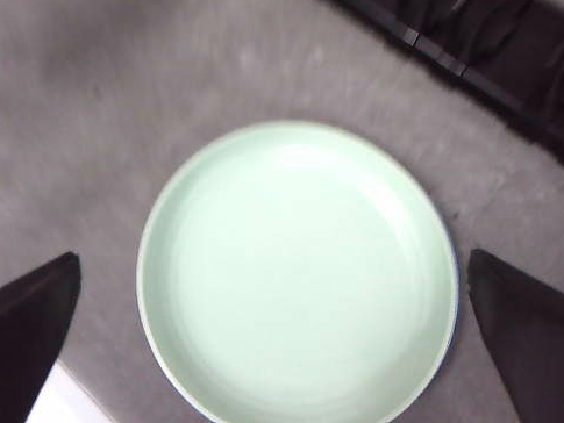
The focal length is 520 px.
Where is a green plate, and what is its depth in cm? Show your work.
Pixel: (299, 271)
Opposite edges: (137, 272), (456, 272)
Apparent size = 456 - 137 = 319 px
True size ≈ 20.8 cm
Distance from the camera = focal length * true size / apparent size = 520 * 20.8 / 319 = 33.9 cm
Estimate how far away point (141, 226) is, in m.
0.39
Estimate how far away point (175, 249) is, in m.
0.37
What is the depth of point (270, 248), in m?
0.37
